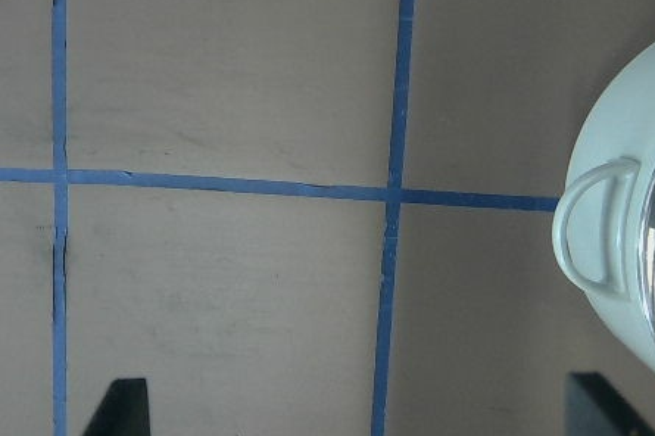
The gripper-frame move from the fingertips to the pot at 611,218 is 5.9 inches right, 0.0 inches up and 7.5 inches forward.
